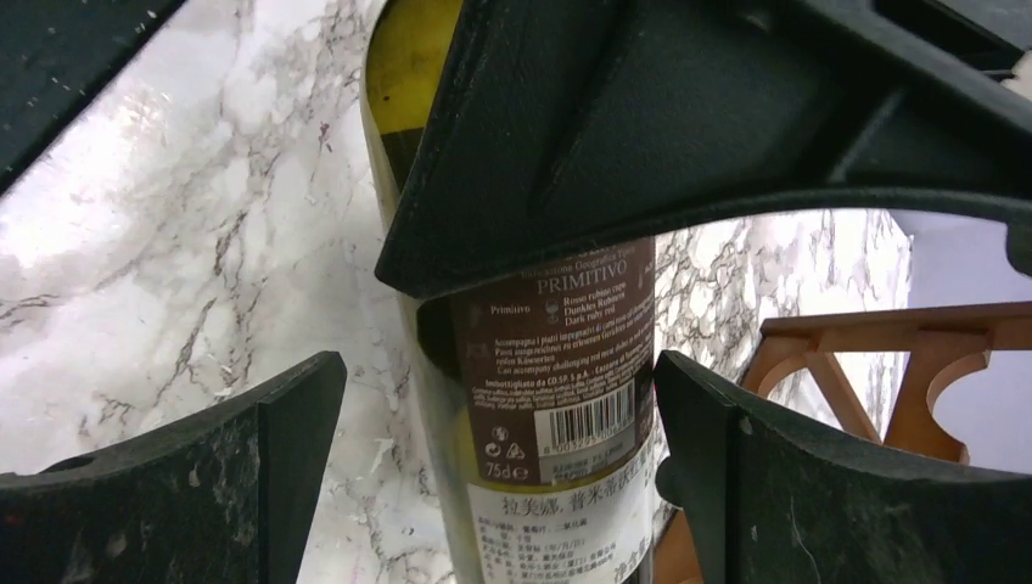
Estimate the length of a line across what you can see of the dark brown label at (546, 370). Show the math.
True size ≈ 5.1 cm
Opposite edges: (465, 385), (653, 352)
Apparent size = √((653 - 465)² + (385 - 352)²) = 191 px
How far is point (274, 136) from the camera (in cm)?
24.3
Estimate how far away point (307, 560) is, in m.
0.233
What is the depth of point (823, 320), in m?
0.412
